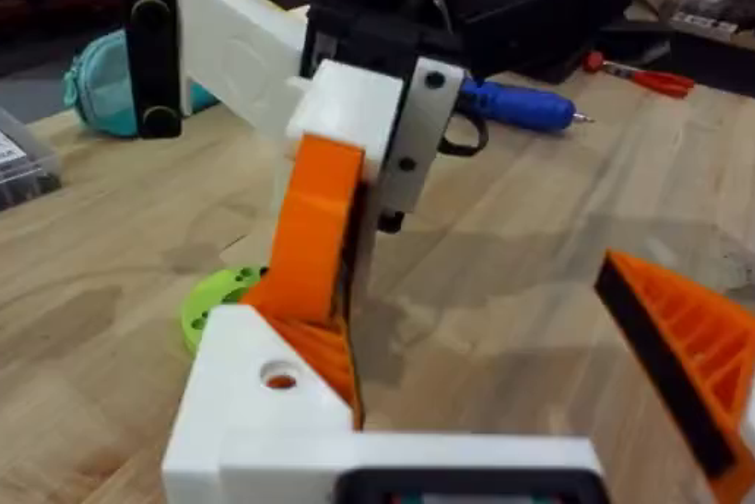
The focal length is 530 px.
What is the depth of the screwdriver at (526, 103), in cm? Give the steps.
Actual size ≈ 4.7 cm
Edges: (522, 127), (529, 88)
Size in the image = √((529 − 522)² + (127 − 88)²) = 40 px
Depth = focal length × actual size / size in the image = 530 × 4.7 / 40 = 62.3 cm
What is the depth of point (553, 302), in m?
0.421
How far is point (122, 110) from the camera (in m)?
0.559
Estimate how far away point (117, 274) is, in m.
0.411
